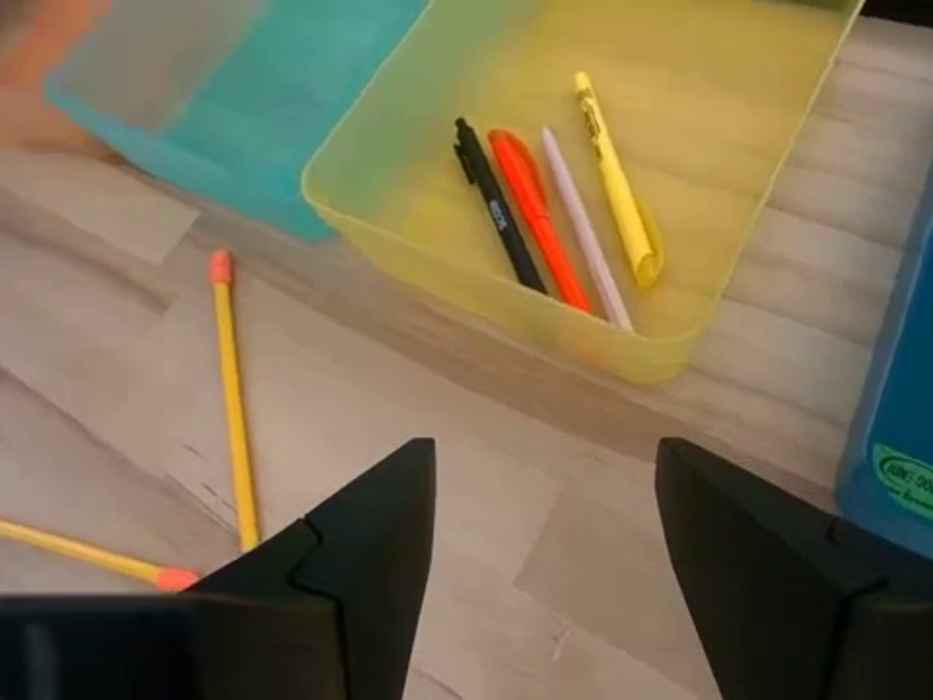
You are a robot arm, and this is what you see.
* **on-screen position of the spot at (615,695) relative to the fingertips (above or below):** Below.
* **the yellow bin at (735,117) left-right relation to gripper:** Right.
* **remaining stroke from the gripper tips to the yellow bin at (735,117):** 10.0 in.
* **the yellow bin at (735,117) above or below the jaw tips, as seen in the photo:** Above.
